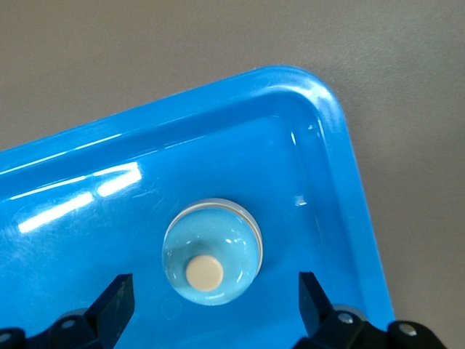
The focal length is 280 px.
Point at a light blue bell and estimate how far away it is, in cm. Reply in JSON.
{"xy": [211, 253], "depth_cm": 15.1}
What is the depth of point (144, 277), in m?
0.198
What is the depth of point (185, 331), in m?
0.201
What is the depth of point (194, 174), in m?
0.187
